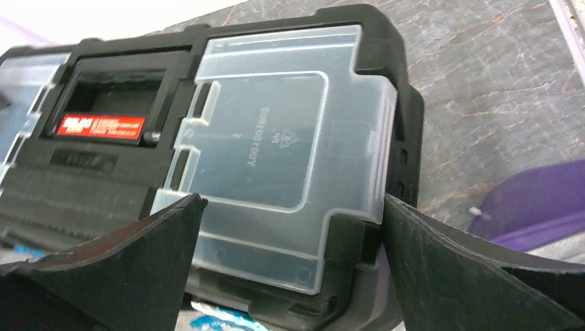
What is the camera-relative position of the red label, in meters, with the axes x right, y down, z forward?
-0.134, -0.028, 0.208
